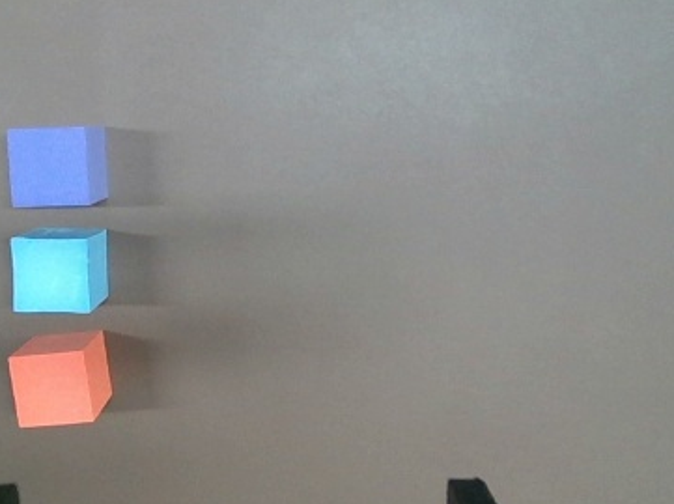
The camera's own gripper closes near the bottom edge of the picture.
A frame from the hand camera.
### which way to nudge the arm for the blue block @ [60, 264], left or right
Left

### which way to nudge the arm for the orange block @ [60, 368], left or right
Left

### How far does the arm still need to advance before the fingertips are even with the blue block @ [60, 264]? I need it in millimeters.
385 mm

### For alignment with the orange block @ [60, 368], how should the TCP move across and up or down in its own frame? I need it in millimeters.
Left by 162 mm, down by 97 mm

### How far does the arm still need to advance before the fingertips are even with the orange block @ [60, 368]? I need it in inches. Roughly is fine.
16 in

